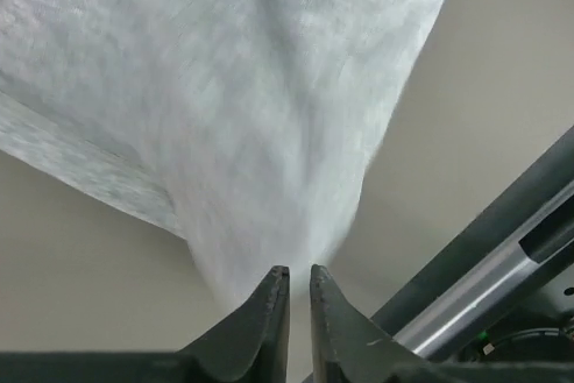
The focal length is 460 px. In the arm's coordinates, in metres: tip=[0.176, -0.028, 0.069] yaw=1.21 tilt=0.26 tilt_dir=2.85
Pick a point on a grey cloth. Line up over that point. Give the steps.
Grey cloth: pixel (207, 79)
Where the gripper would land: (302, 182)
Error right in the picture ≈ -0.034 m
Error up in the picture ≈ 0.049 m
Picture right, in the arm's axes = (cos(yaw), sin(yaw)) = (cos(1.21), sin(1.21)) = (0.353, 0.936)
Picture up, in the arm's axes = (-sin(yaw), cos(yaw)) = (-0.936, 0.353)
Move = error right * picture right + error up * picture up = -0.034 * (0.353, 0.936) + 0.049 * (-0.936, 0.353) = (-0.058, -0.015) m
New position = tip + move = (0.176, -0.028) + (-0.058, -0.015) = (0.118, -0.043) m
Distance to move = sqrt((-0.058)^2 + (-0.015)^2) = 0.060 m
Lined up before moving (within 0.02 m)? 0.060 >= 0.02, so no
